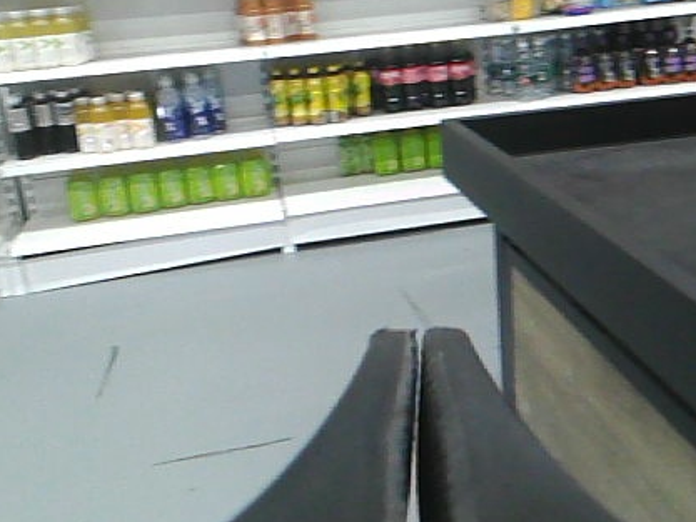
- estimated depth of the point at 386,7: 122.2 inches
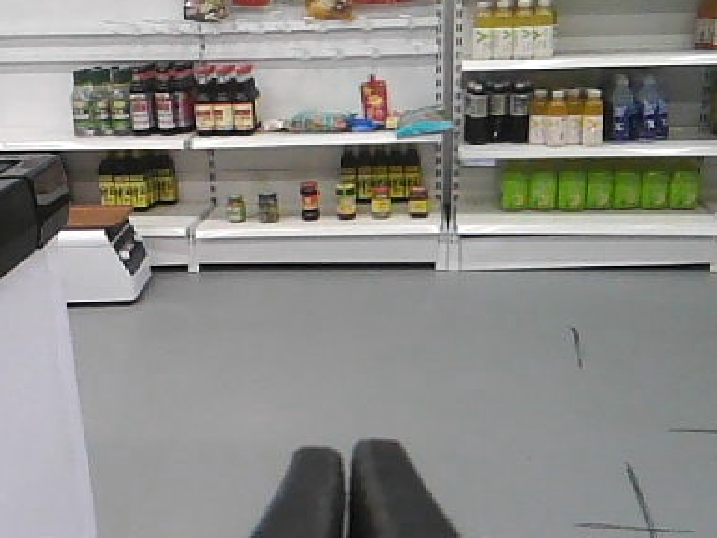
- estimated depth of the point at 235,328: 108.2 inches
